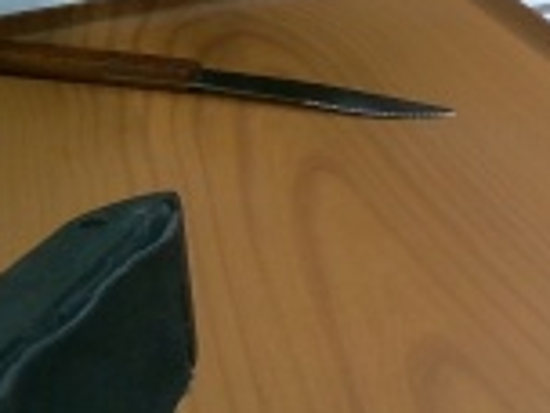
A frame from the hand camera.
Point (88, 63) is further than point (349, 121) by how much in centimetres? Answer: In this image, point (88, 63) is behind point (349, 121) by roughly 4.9 centimetres.
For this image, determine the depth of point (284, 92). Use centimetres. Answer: Relative to the camera, point (284, 92) sits at a depth of 31.8 centimetres.
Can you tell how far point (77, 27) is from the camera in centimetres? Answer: Point (77, 27) is at a depth of 39.9 centimetres.
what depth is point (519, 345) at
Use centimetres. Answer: Measured from the camera, point (519, 345) is 19.8 centimetres away.
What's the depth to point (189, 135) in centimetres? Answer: From the lens, point (189, 135) is about 30.6 centimetres away.
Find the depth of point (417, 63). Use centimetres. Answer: The z-distance from the camera to point (417, 63) is 33.3 centimetres.
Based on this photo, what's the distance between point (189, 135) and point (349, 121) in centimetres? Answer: Straight-line distance, point (189, 135) to point (349, 121): 5.9 centimetres.
